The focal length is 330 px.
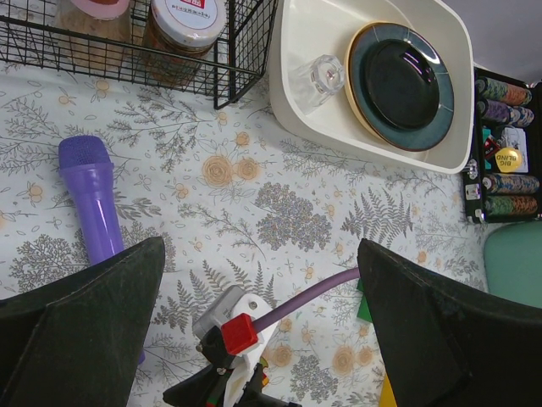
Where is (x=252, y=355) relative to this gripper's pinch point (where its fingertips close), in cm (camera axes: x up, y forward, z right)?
(-8.0, 6.8, -0.6)

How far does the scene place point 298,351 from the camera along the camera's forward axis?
448 mm

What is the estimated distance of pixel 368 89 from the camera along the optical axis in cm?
49.3

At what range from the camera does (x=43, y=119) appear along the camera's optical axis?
0.332 metres

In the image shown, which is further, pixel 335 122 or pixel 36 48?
pixel 335 122

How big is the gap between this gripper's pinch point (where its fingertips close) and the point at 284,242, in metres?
0.302

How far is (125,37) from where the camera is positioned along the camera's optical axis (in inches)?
11.41

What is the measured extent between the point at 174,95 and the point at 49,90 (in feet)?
0.421

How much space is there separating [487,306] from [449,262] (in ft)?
1.995

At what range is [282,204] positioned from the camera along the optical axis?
451mm

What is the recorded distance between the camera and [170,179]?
1.265 ft

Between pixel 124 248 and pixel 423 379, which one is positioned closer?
pixel 423 379

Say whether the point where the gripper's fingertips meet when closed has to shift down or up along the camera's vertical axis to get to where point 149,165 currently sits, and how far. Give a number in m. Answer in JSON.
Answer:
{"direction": "up", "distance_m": 0.064}

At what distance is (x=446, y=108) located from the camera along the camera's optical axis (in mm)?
551

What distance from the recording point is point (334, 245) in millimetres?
487

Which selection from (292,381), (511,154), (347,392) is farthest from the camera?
(511,154)

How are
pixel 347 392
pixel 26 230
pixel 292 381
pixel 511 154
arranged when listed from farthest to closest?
pixel 511 154, pixel 347 392, pixel 292 381, pixel 26 230

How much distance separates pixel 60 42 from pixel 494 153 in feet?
2.440

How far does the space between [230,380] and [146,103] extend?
0.303 m

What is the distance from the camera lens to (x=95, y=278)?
95mm

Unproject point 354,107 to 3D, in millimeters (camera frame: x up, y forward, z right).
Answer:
(147, 490, 133)

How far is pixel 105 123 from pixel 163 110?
0.065m

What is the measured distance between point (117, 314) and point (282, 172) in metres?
0.367

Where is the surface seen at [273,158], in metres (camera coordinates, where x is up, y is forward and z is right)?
(0.064, 0.450, 0.013)

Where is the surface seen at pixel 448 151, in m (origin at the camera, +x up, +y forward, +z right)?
(0.089, 0.533, 0.298)

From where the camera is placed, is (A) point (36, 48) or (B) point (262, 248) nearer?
(A) point (36, 48)

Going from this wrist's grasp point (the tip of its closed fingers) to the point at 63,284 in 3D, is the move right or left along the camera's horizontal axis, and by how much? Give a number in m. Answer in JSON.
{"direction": "left", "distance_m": 0.054}
